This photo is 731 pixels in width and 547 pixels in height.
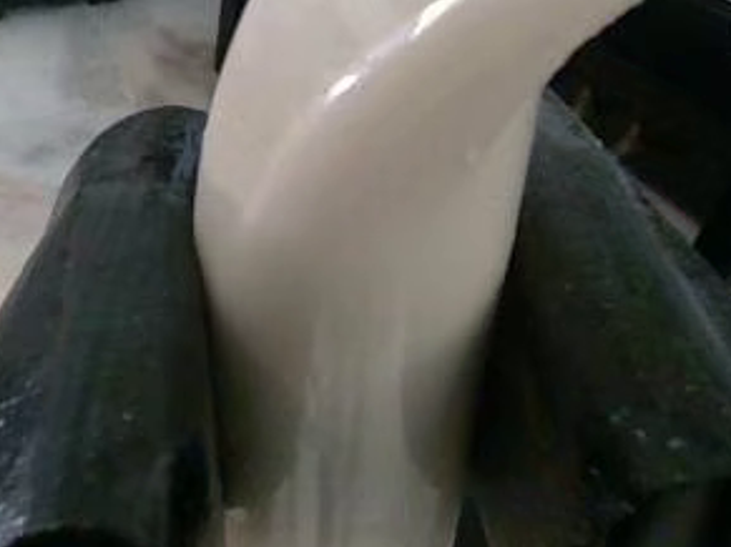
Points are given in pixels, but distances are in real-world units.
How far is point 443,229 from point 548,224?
0.011m

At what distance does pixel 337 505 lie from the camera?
0.256 ft

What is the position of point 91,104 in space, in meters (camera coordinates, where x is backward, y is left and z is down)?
(-1.174, 0.327, -0.203)

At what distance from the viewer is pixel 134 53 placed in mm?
1257

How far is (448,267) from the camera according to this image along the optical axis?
62mm

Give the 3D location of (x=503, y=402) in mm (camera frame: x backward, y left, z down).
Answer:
(-70, -9, 8)

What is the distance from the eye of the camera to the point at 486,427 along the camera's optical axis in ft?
0.248

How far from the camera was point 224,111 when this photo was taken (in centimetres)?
6.3

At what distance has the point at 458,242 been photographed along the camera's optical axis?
0.062 meters

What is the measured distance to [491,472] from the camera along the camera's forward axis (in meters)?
0.075

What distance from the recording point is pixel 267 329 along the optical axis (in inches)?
2.57

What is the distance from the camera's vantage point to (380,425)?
7.1 cm

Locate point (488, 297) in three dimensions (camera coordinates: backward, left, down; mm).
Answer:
(-67, -8, 1)
